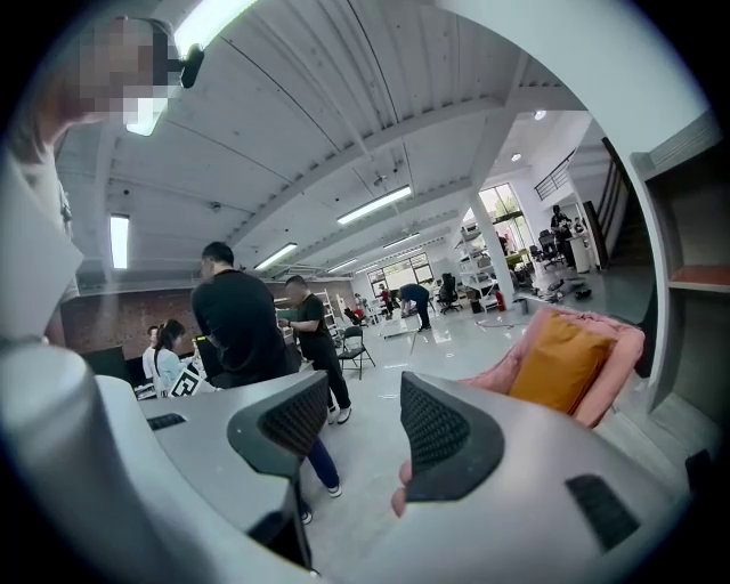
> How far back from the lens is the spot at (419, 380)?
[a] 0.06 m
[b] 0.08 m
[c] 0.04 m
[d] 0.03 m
[b]
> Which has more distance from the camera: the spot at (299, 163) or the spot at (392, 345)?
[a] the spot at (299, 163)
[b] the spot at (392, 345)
[b]
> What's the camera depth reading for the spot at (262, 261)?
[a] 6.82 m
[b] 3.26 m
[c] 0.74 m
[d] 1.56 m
[b]
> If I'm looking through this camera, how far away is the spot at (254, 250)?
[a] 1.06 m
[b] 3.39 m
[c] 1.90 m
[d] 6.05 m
[b]
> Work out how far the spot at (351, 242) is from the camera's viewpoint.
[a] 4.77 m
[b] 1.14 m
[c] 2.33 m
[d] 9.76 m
[a]
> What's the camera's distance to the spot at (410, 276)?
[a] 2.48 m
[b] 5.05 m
[b]
